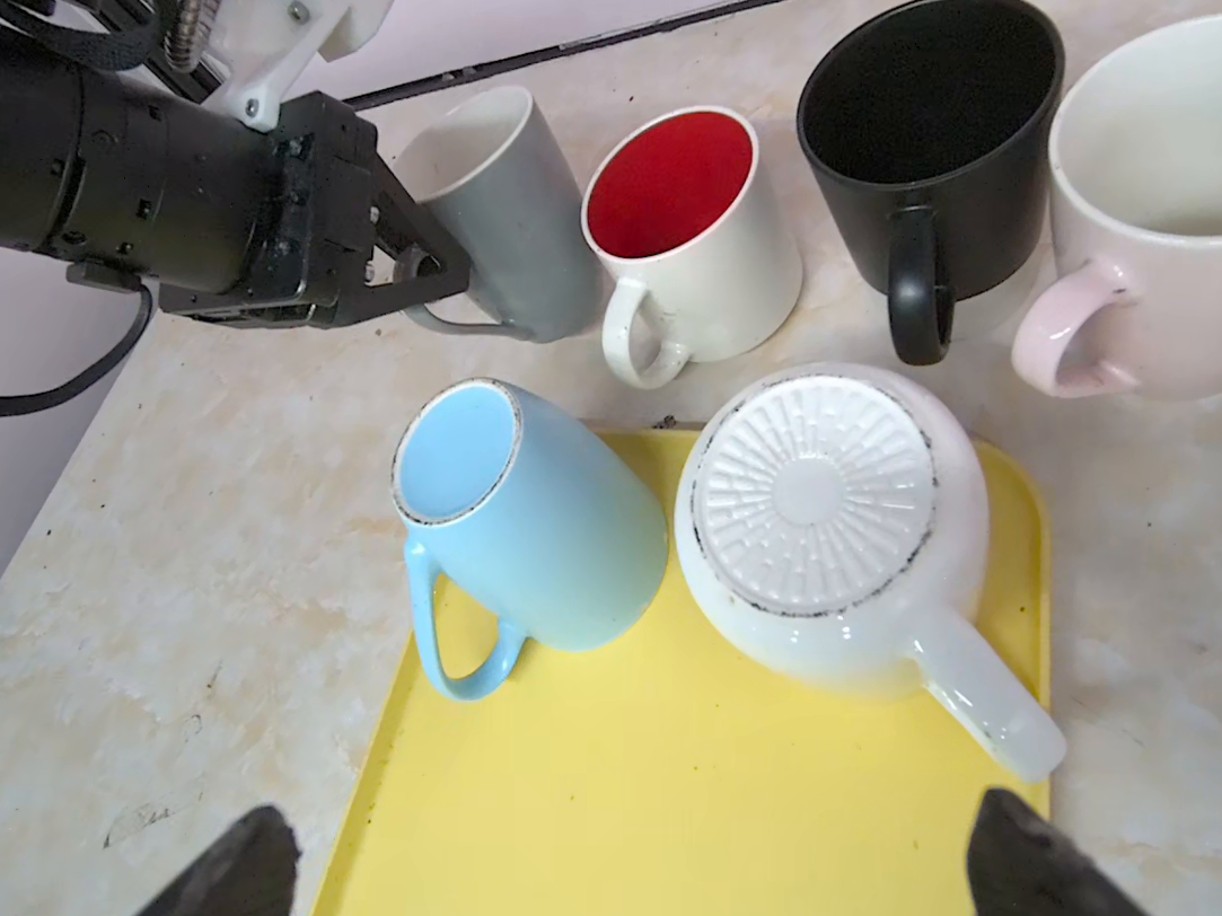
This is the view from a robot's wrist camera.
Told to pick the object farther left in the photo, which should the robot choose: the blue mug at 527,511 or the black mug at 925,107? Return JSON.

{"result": "the blue mug"}

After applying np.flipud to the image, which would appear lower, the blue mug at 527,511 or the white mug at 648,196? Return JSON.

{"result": "the white mug"}

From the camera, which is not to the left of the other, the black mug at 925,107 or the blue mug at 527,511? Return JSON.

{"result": "the black mug"}

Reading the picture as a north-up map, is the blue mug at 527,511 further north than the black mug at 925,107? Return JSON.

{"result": "no"}

